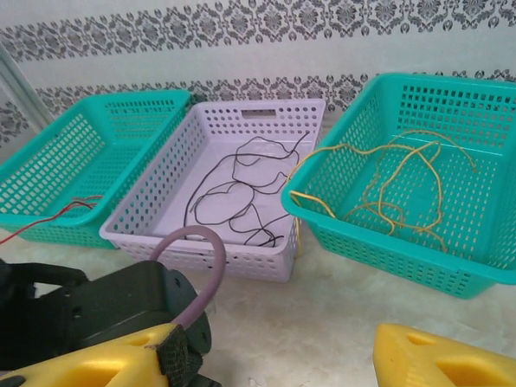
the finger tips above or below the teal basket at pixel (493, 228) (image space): Below.
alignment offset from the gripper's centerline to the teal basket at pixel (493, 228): 27.9 cm to the right; 13.6 cm down.
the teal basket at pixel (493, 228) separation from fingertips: 43.8 cm.
